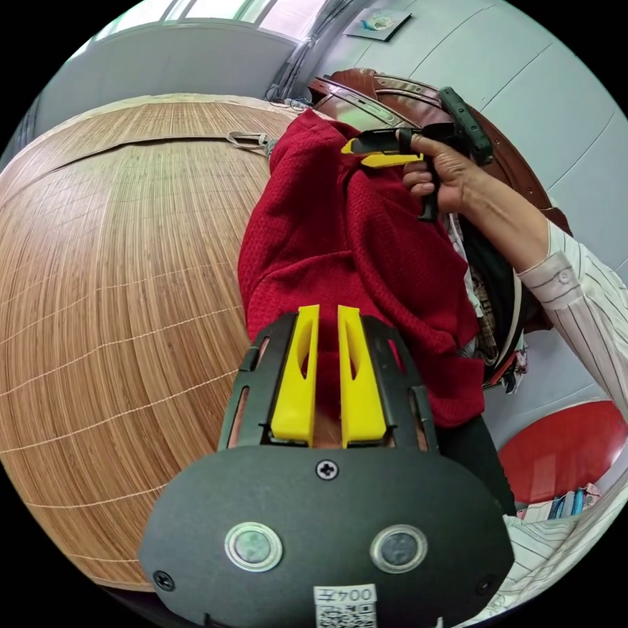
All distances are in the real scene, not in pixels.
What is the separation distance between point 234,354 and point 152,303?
118 mm

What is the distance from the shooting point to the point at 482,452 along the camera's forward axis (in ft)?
0.716

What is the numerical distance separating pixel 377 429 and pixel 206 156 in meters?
0.595

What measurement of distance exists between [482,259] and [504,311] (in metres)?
0.140

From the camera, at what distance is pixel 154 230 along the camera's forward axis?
9.21 inches

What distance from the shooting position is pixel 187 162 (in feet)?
1.075

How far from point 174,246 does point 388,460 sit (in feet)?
1.061

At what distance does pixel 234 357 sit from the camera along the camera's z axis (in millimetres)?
212

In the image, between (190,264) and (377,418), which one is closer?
(377,418)

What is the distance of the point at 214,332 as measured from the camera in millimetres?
215

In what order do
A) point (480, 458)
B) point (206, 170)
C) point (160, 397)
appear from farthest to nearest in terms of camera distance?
point (206, 170) → point (480, 458) → point (160, 397)

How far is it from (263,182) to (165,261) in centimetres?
30.5

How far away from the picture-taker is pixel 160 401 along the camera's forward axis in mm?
155

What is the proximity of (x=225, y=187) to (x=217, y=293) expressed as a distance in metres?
0.260

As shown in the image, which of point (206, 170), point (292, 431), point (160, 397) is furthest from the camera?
point (206, 170)

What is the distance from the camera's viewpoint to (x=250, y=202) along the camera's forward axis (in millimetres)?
351

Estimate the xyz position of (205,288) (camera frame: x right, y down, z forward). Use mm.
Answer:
(-137, -31, 234)

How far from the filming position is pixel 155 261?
0.217m

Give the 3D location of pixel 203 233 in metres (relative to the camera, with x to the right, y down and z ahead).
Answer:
(-0.172, -0.123, 0.272)

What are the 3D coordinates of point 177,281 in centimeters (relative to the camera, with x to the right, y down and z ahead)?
(-17.4, -4.0, 22.1)

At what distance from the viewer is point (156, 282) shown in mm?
207

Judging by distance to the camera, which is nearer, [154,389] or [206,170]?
[154,389]

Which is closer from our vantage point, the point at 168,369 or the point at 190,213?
the point at 168,369
